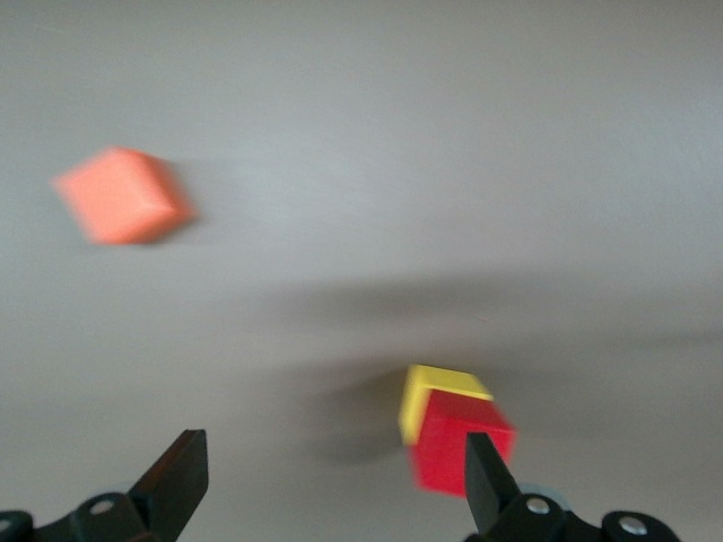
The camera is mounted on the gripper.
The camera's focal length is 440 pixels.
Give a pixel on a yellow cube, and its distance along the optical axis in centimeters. (435, 390), 32.2 cm
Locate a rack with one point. I don't see the rack anywhere in the frame.
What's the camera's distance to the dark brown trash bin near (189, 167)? I don't see the dark brown trash bin anywhere in the frame.
